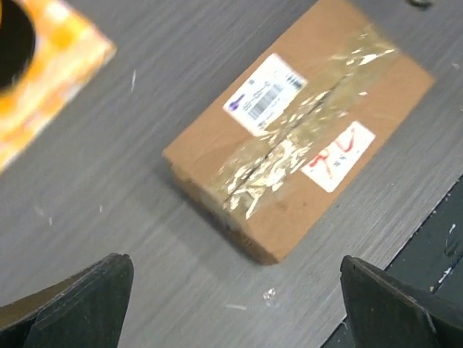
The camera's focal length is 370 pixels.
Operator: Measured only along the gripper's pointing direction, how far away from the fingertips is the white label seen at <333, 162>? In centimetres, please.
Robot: 17.7 cm
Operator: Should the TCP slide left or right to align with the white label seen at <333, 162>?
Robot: right
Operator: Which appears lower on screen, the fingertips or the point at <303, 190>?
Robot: the fingertips
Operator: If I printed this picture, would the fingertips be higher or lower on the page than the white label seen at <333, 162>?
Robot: lower
